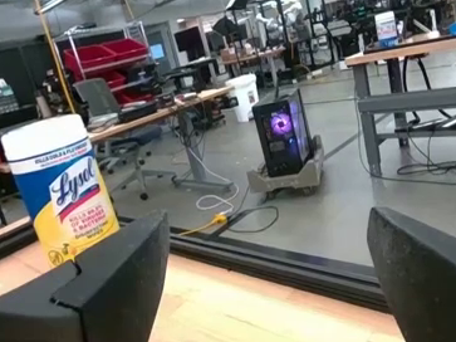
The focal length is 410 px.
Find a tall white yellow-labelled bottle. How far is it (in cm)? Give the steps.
Position in the image: (45, 146)
Endpoints: (24, 201), (98, 173)
Apparent size = √((98 - 24)² + (201 - 173)²) = 79 px
Physical size ≈ 9.7 cm
Distance = focal length · physical size / apparent size = 410 · 9.7 / 79 = 50.3 cm
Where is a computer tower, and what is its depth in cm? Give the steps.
Position in the image: (280, 118)
Endpoints: (276, 99), (293, 174)
Apparent size = √((293 - 276)² + (174 - 99)²) = 77 px
Physical size ≈ 48.6 cm
Distance = focal length · physical size / apparent size = 410 · 48.6 / 77 = 258.8 cm
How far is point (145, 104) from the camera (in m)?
2.645
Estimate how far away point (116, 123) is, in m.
2.547
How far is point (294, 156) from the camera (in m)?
2.574
